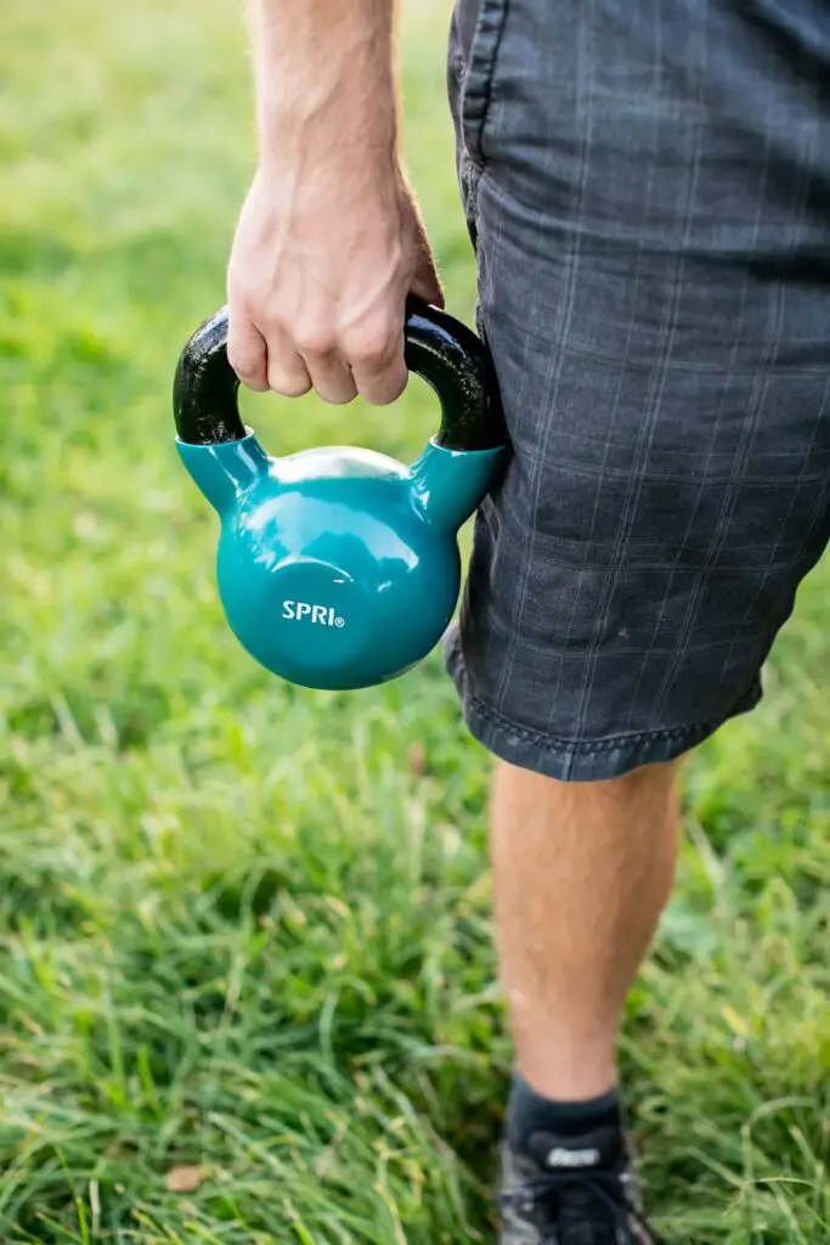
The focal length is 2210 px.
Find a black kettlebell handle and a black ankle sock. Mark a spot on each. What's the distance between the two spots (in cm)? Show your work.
Black kettlebell handle: at (422, 356), depth ≈ 110.3 cm
Black ankle sock: at (557, 1114), depth ≈ 132.0 cm
Offset in the image plane ≈ 43.5 cm
Depth offset = 132.0 − 110.3 = 21.7 cm
Total distance = √(offset in the image plane² + depth offset²) = √(43.5² + 21.7²) = 48.6 cm
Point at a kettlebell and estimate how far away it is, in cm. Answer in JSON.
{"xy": [342, 516], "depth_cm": 115.0}
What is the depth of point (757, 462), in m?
1.059
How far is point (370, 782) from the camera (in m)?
1.643
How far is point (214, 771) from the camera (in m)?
1.678
